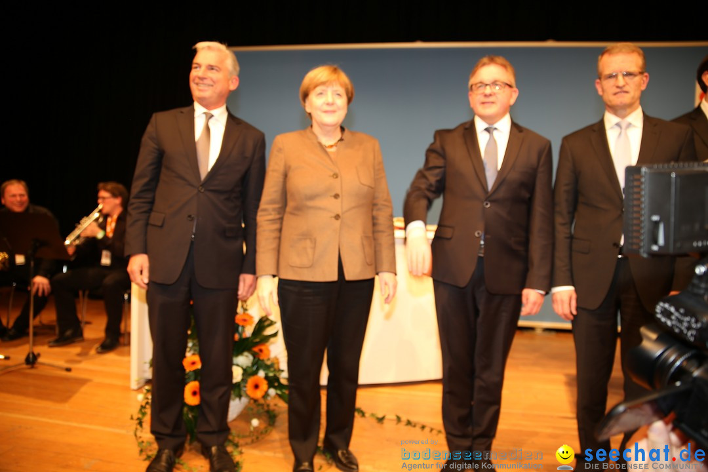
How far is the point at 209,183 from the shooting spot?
2.36 m

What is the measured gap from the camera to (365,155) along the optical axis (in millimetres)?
2359

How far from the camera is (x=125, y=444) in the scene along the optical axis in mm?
2740

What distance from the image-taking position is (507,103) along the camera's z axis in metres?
2.27

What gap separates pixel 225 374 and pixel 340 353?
528 mm

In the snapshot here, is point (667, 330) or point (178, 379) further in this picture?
point (178, 379)

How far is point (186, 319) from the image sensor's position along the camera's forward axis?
242 centimetres

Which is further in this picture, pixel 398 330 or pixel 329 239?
pixel 398 330

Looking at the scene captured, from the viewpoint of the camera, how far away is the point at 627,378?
7.20ft

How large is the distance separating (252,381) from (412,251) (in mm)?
1250

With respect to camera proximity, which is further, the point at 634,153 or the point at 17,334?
the point at 17,334

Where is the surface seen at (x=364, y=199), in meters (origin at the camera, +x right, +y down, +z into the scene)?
(0.04, -0.15, 2.31)

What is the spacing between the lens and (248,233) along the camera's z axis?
2.47m

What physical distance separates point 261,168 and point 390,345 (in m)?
1.65

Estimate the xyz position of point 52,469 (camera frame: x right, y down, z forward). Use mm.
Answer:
(-1327, 1026, 2453)

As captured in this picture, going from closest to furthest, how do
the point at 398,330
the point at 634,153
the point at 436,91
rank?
1. the point at 634,153
2. the point at 398,330
3. the point at 436,91

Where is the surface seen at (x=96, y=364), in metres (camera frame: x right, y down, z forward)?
(-1.90, 0.95, 4.11)

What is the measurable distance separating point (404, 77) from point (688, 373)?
5.14 meters

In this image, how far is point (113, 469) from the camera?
2465 mm

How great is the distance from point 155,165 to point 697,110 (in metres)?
2.40

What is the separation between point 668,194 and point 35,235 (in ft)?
14.0

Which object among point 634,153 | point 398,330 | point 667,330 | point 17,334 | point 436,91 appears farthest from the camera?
point 436,91

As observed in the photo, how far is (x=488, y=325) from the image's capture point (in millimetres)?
2287
